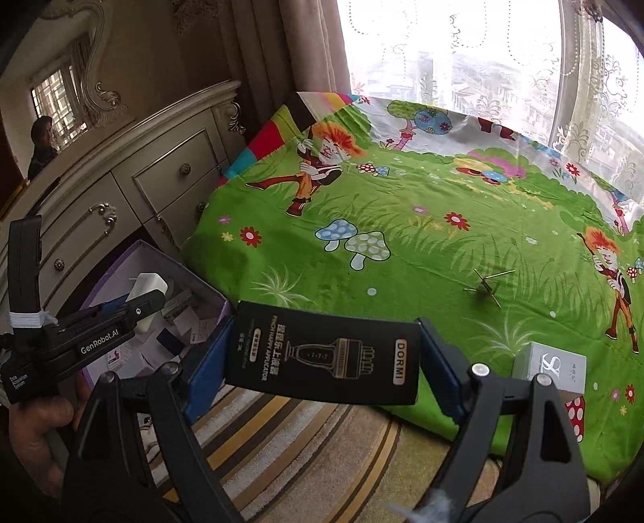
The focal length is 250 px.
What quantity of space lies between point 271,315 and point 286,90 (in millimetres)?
558

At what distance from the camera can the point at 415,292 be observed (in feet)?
0.816

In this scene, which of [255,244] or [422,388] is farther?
[255,244]

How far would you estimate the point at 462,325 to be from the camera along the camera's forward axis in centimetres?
21.4

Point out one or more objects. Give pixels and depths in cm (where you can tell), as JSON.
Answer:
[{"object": "striped rug", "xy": [302, 433], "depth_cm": 13.4}, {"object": "black carton", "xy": [326, 355], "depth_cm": 9.1}, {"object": "pale green carton", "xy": [549, 366]}, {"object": "white holder", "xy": [147, 287], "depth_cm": 18.4}, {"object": "purple box", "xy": [133, 257], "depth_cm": 37.9}, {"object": "small binder clip", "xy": [484, 286], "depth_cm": 23.8}]

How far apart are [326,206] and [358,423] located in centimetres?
29.4

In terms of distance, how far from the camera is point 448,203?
0.344 m

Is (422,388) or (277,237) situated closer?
(422,388)

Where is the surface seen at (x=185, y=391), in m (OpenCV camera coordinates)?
(-0.046, 0.046, 0.061)

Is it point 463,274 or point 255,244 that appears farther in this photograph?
point 255,244

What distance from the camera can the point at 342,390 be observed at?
0.274 feet

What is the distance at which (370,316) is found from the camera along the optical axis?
237 millimetres

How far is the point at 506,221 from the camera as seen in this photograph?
0.305 meters

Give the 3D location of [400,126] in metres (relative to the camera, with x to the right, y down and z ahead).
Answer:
(0.185, -0.306, 0.542)

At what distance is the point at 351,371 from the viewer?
0.087 meters

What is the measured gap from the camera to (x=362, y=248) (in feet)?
0.983

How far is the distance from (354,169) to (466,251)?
0.837ft
